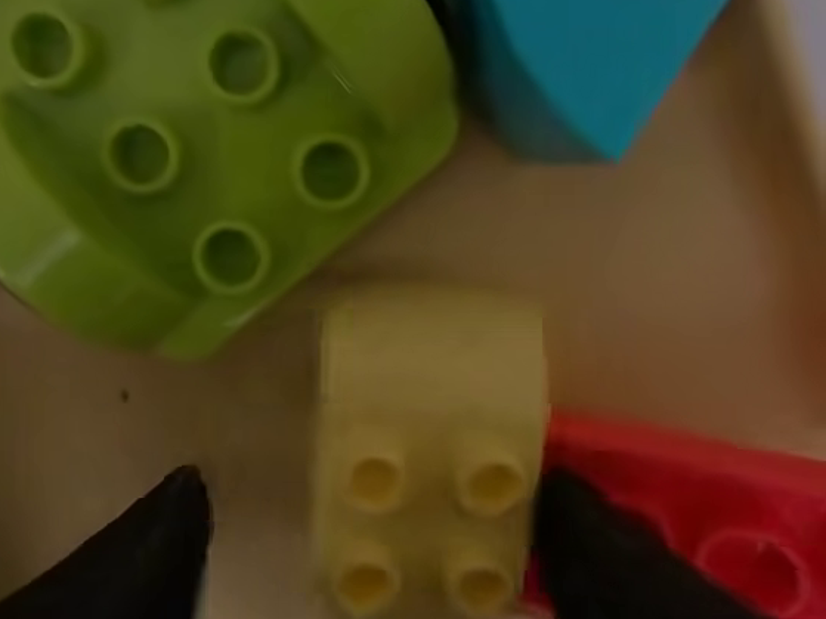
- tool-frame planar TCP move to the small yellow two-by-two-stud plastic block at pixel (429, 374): 0 in to the right and 1 in up
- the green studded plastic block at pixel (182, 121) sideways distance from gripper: 1 in to the left
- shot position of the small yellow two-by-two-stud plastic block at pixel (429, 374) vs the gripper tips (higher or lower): higher
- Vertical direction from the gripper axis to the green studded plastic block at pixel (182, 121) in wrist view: up
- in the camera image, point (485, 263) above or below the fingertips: above
